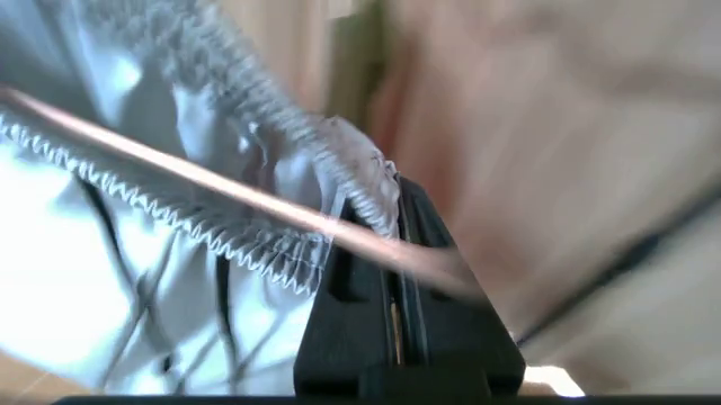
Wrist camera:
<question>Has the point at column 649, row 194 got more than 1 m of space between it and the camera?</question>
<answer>No</answer>
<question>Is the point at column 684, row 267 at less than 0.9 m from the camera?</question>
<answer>Yes</answer>
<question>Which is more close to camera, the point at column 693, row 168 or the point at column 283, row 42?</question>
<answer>Looks like the point at column 693, row 168.</answer>
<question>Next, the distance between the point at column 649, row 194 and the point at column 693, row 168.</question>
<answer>Best guess: 0.070 m.</answer>
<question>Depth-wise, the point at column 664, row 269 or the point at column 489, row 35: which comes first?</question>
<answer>The point at column 489, row 35 is the nearer one.</answer>
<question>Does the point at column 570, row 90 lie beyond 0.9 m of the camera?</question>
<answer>No</answer>
